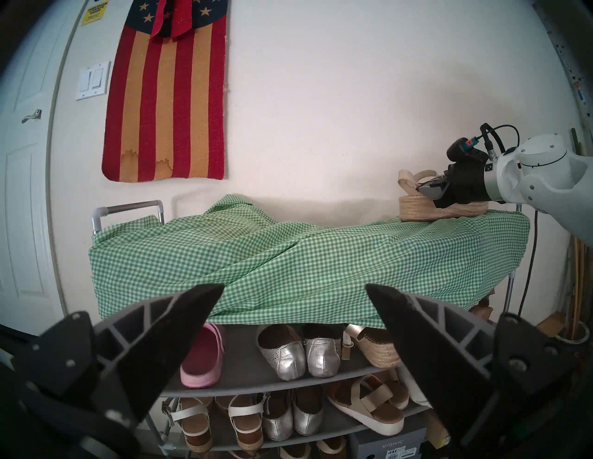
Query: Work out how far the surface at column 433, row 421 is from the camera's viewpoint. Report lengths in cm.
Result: 48.6 cm
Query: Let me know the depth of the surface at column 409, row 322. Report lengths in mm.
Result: 81 mm
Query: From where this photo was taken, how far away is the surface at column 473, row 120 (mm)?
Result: 733 mm
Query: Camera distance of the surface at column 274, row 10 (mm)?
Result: 591 mm
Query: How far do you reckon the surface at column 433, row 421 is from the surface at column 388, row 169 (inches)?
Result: 29.2 in
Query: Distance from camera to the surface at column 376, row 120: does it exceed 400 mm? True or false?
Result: true
